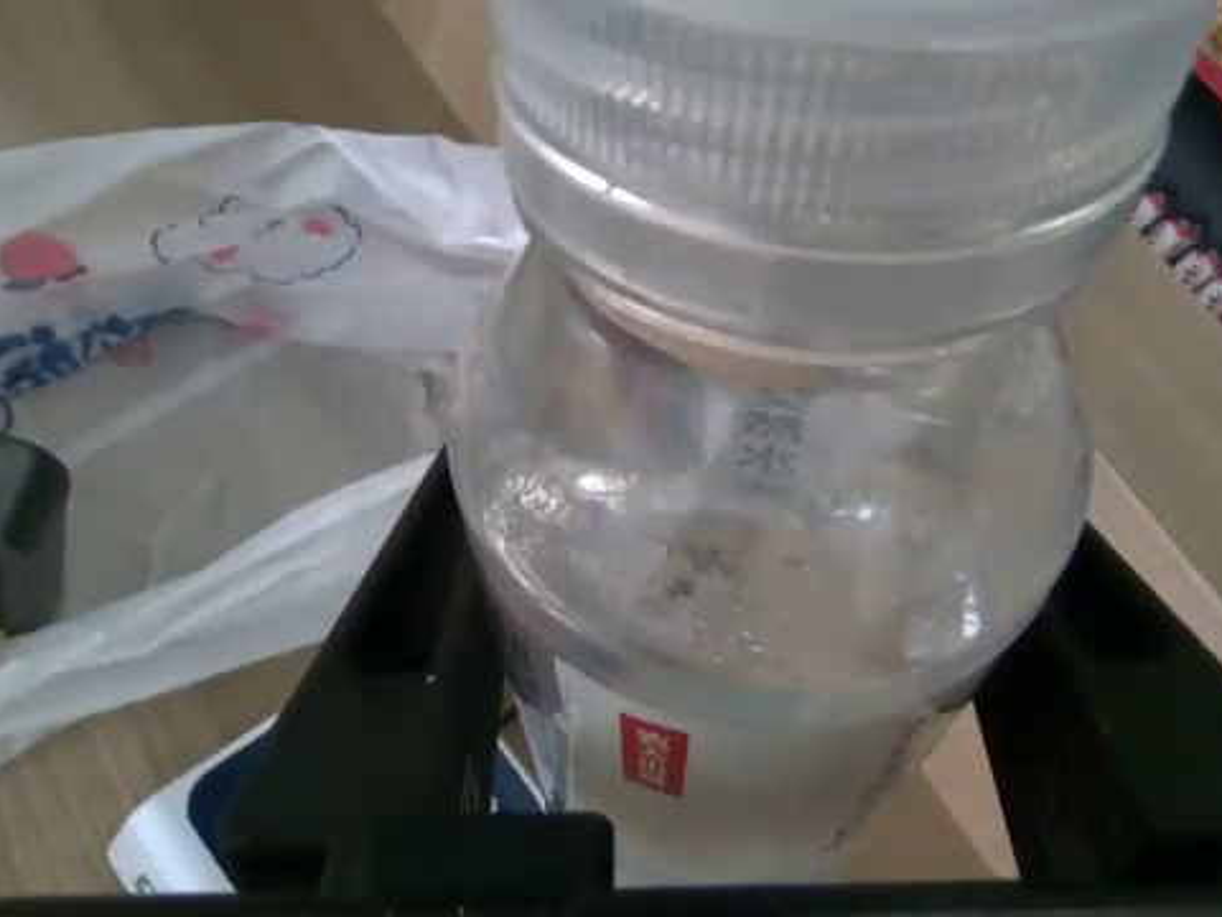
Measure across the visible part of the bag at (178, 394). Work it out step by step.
Actual size ~ 21.3 cm
Edge pixels: (178, 131), (178, 686)
Apparent size = 686 - 131 = 555 px
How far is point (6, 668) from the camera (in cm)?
25.4
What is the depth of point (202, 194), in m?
0.343
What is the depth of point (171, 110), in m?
0.385
